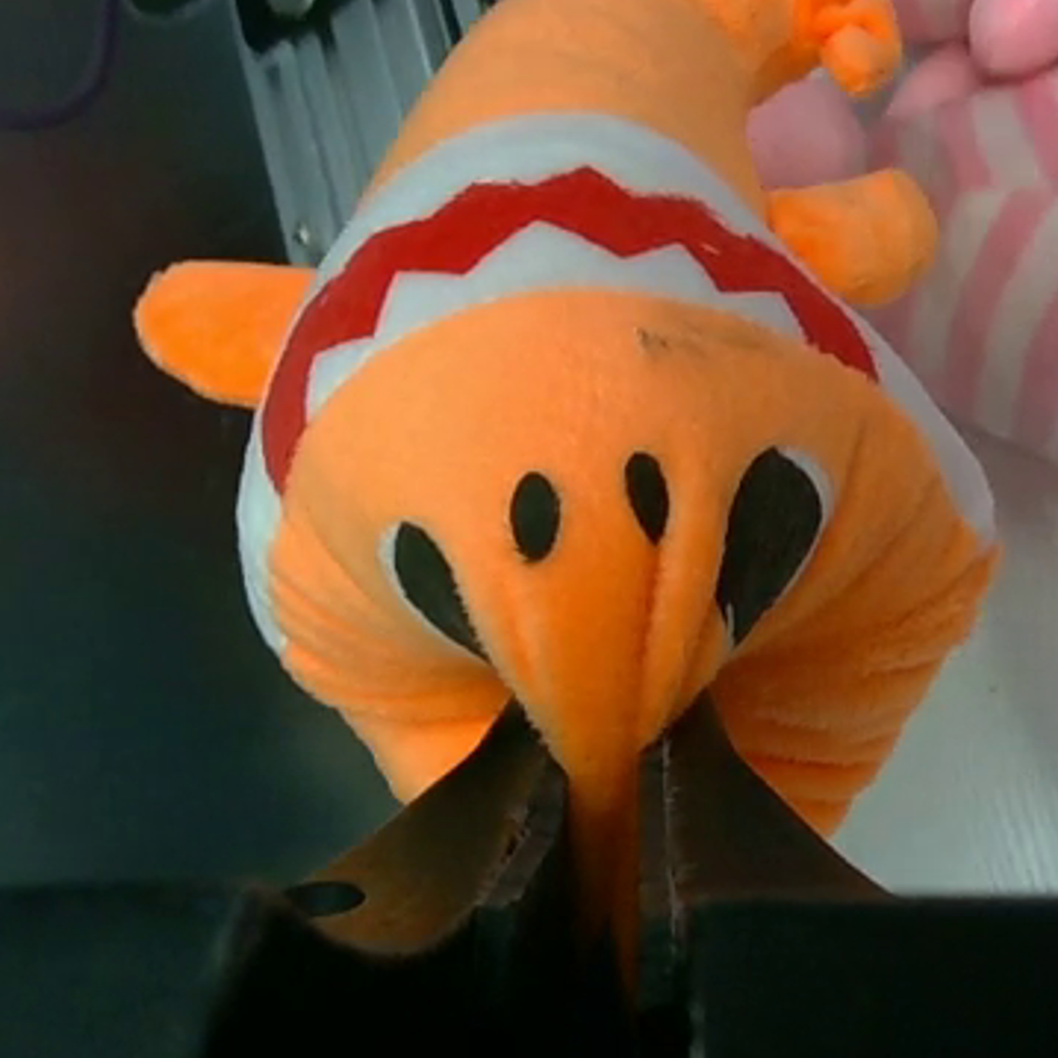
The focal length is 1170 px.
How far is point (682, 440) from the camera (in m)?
0.115
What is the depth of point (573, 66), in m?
0.171
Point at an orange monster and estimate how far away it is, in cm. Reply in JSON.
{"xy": [587, 470], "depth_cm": 11.2}
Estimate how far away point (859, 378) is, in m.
0.133
